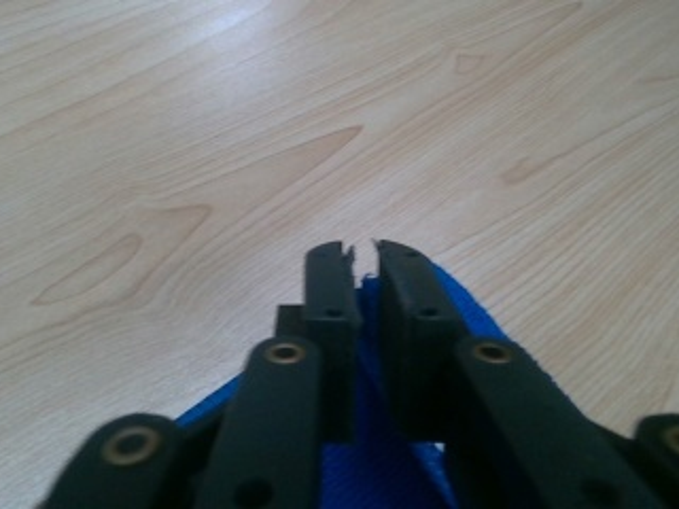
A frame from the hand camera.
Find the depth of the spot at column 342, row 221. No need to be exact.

The spot at column 342, row 221 sits 17 centimeters from the camera.

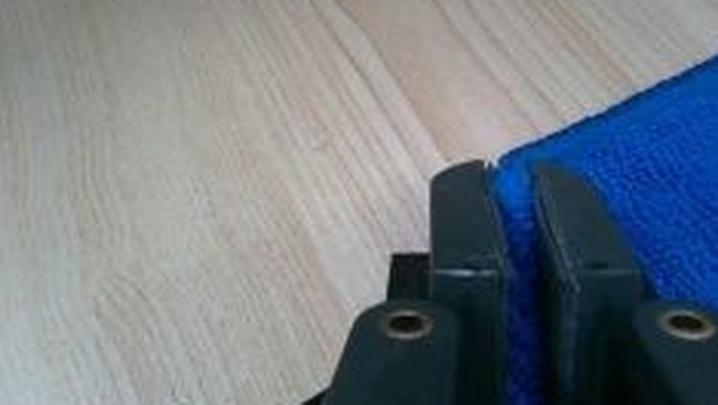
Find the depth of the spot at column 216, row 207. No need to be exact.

The spot at column 216, row 207 sits 13 centimeters from the camera.

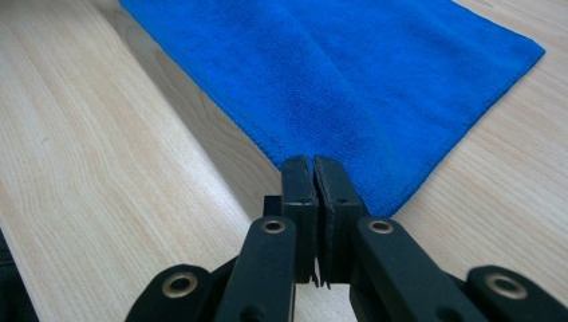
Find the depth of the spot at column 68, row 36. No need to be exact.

The spot at column 68, row 36 sits 23 centimeters from the camera.

